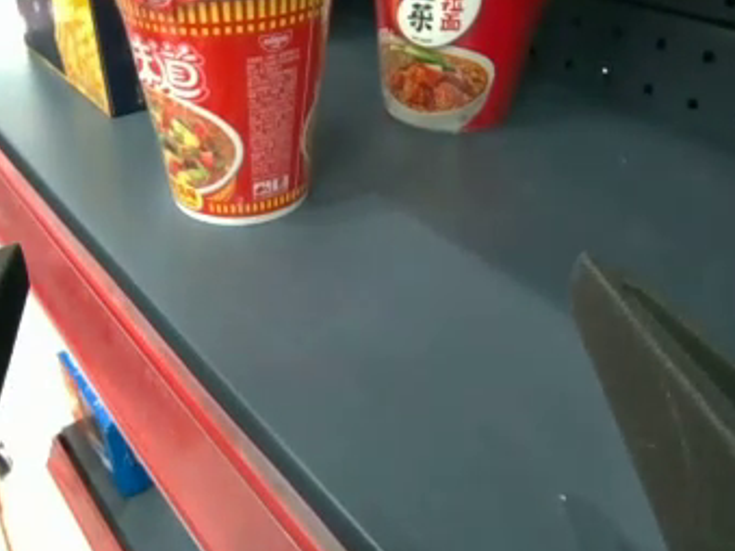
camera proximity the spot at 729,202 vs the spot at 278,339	spot at 278,339
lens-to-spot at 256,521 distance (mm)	202
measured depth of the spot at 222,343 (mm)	247
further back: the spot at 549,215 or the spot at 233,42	spot at 549,215
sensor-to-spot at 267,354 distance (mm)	242
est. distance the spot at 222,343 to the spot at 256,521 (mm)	69
